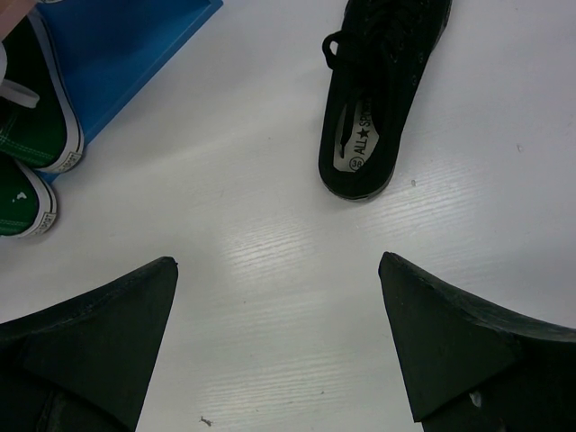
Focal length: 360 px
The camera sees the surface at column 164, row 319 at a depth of 13.6 cm.
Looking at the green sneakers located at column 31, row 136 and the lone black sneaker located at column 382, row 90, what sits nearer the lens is the lone black sneaker.
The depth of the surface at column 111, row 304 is 9.5 cm.
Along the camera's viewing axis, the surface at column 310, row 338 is 31.8 cm out.
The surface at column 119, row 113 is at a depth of 39.2 cm.
